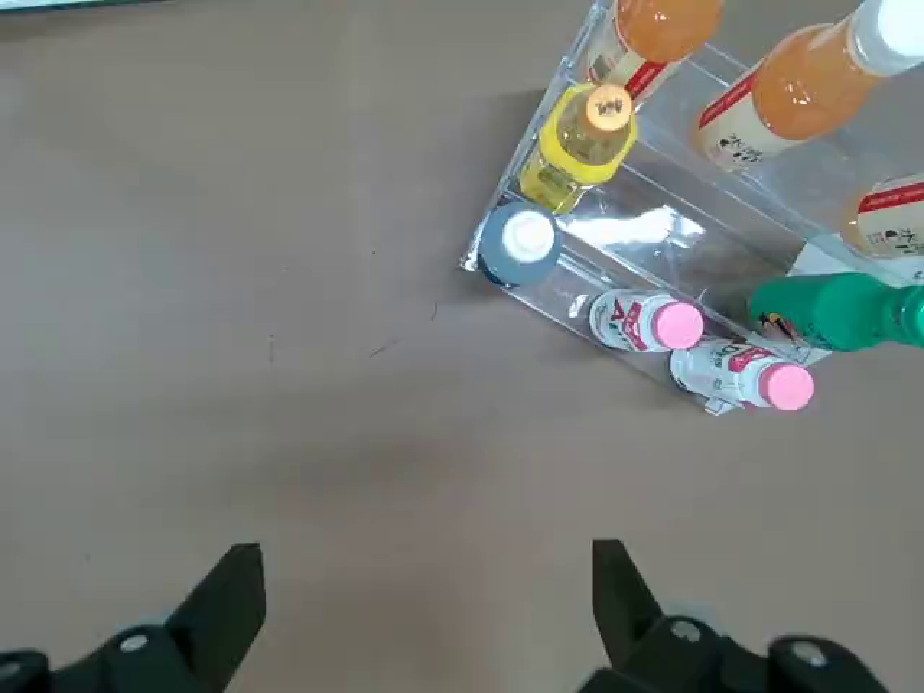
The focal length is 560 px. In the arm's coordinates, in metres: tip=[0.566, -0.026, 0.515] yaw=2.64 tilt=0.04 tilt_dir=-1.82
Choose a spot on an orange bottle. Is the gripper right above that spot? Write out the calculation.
Orange bottle: pixel (813, 83)
Going straight down, the gripper lands at: (463, 363)
Offset right in the picture: about 0.203 m
Offset up in the picture: about 0.189 m
Picture right, in the arm's axes = (cos(yaw), sin(yaw)) = (cos(2.64), sin(2.64)) = (-0.877, 0.481)
Picture up, in the arm's axes = (-sin(yaw), cos(yaw)) = (-0.481, -0.877)
Move = offset right * picture right + offset up * picture up = 0.203 * (-0.877, 0.481) + 0.189 * (-0.481, -0.877) = (-0.269, -0.068) m
Goal = tip + move = (0.566, -0.026) + (-0.269, -0.068) = (0.297, -0.094) m
Length of the move = sqrt((-0.269)^2 + (-0.068)^2) = 0.277 m
Lined up (within 0.02 m)? 0.277 >= 0.02, so no
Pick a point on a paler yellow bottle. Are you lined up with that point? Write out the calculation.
Paler yellow bottle: pixel (588, 130)
Going straight down, the gripper lands at: (463, 363)
Offset right in the picture: about 0.085 m
Offset up in the picture: about 0.174 m
Picture right, in the arm's axes = (cos(yaw), sin(yaw)) = (cos(2.64), sin(2.64)) = (-0.877, 0.481)
Picture up, in the arm's axes = (-sin(yaw), cos(yaw)) = (-0.481, -0.877)
Move = offset right * picture right + offset up * picture up = 0.085 * (-0.877, 0.481) + 0.174 * (-0.481, -0.877) = (-0.158, -0.112) m
Goal = tip + move = (0.566, -0.026) + (-0.158, -0.112) = (0.408, -0.138) m
Length of the move = sqrt((-0.158)^2 + (-0.112)^2) = 0.194 m
Lined up (within 0.02 m)? 0.194 >= 0.02, so no
